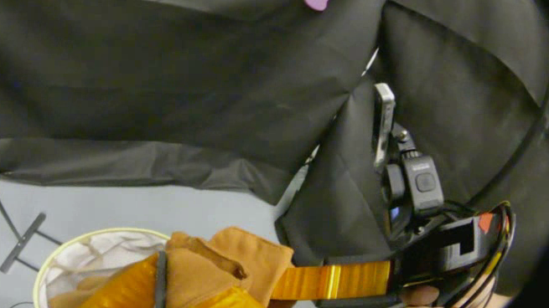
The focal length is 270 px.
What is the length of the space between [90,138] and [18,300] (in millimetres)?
752

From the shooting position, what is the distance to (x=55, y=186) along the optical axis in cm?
80.3

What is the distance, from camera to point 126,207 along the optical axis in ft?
2.961

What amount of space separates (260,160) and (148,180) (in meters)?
0.459

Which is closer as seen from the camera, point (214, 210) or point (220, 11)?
point (220, 11)

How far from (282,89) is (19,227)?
113.1 cm

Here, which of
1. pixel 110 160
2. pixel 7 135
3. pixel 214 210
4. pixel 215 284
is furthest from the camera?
pixel 214 210

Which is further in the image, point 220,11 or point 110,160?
point 110,160

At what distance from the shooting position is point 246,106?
34.82 inches

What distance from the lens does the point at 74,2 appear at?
0.401 metres

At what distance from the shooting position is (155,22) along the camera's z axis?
1.798 ft

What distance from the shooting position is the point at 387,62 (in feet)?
2.918

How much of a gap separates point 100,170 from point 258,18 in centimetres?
83.0

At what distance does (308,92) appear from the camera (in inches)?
36.47

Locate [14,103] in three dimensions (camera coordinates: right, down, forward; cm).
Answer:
(-73.7, -16.6, 49.0)

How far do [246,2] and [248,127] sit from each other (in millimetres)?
490

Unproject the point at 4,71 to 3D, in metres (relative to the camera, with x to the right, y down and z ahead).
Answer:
(-0.695, -0.257, 0.406)

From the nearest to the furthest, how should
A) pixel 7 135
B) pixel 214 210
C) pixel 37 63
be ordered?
pixel 37 63 < pixel 7 135 < pixel 214 210

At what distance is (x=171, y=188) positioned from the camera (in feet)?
3.421

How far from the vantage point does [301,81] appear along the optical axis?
88.7 cm

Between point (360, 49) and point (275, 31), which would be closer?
point (275, 31)

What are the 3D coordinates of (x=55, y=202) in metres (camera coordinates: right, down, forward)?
(-0.819, 0.239, 0.766)

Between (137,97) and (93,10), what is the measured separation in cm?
32.5
